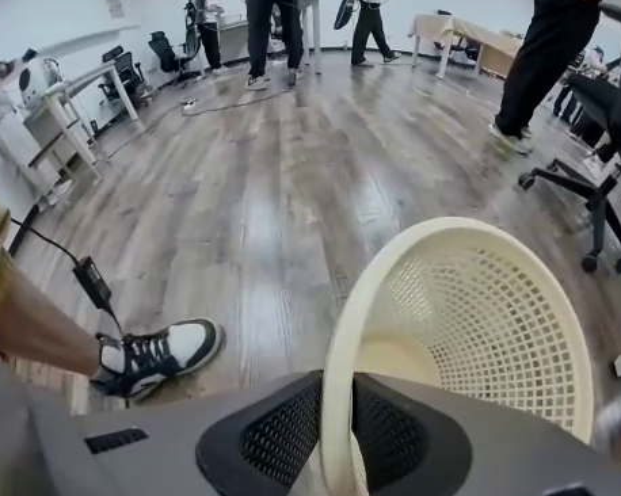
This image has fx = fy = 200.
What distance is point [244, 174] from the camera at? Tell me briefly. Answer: That's 710 millimeters.
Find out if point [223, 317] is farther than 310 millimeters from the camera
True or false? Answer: true
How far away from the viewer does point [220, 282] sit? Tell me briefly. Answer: Looks like 464 millimeters.
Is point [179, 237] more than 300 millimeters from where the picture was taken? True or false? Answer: true
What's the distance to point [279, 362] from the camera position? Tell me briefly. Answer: 345 millimeters from the camera.
